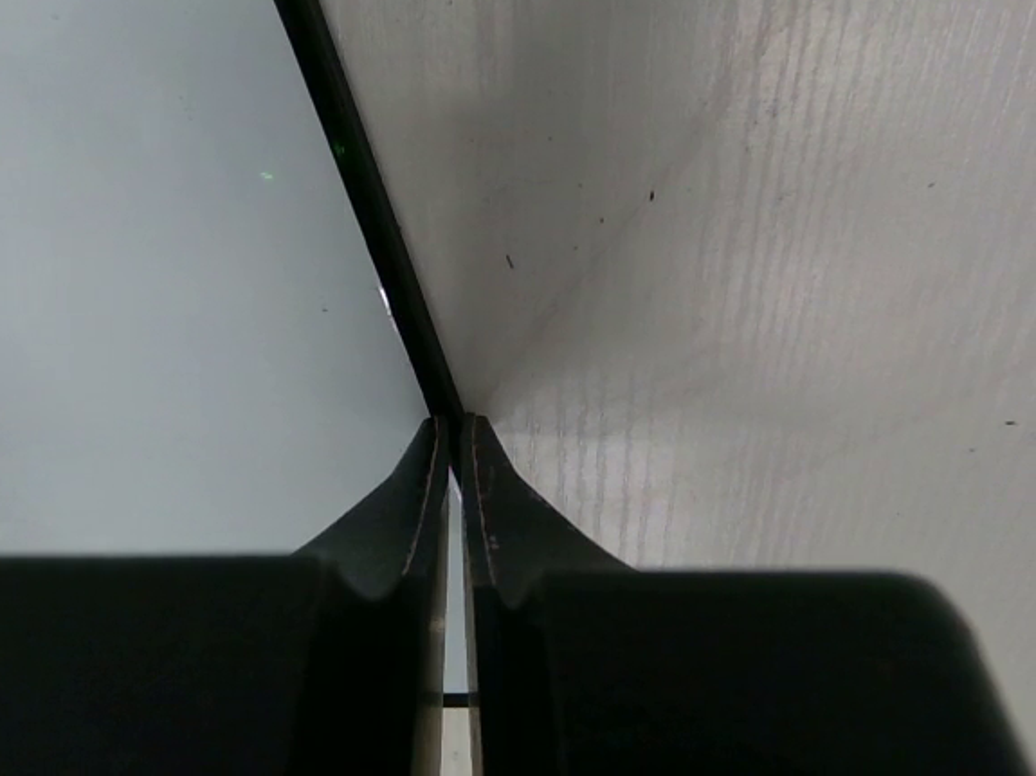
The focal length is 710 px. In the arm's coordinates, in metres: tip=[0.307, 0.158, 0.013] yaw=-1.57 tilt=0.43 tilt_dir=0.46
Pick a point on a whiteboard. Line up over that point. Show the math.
Whiteboard: at (99, 236)
Where the gripper would land: (461, 419)
Gap right in the picture ~ -0.078 m
Gap up in the picture ~ 0.038 m
Picture right, in the arm's axes = (cos(yaw), sin(yaw)) = (cos(-1.57), sin(-1.57)) = (0.001, -1.000)
Picture up, in the arm's axes = (-sin(yaw), cos(yaw)) = (1.000, 0.001)
Move = gap right * picture right + gap up * picture up = -0.078 * (0.001, -1.000) + 0.038 * (1.000, 0.001) = (0.038, 0.078) m
Goal = tip + move = (0.307, 0.158) + (0.038, 0.078) = (0.345, 0.236) m
Distance to move = sqrt(0.038**2 + 0.078**2) = 0.087 m
Lined up before the move (within 0.02 m)? 0.087 >= 0.02, so no
